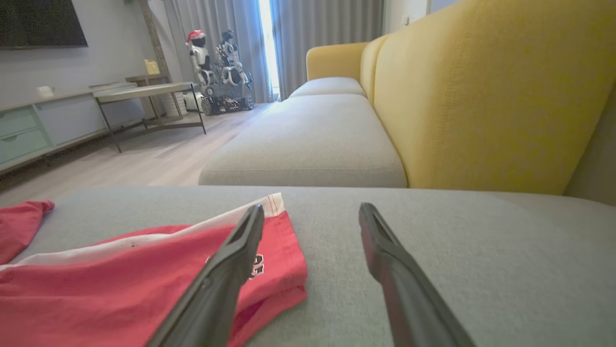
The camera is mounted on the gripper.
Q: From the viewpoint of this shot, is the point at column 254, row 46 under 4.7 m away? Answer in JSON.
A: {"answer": true}
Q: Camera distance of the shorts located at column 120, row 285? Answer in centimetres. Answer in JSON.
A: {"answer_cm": 21.5}
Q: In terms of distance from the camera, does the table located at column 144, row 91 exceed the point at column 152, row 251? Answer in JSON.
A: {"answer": true}
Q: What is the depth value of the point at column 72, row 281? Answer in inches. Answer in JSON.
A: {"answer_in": 8.1}
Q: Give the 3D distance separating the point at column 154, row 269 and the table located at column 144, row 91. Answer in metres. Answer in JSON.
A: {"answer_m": 2.228}
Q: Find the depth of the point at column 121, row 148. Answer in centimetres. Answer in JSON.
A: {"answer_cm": 212.8}
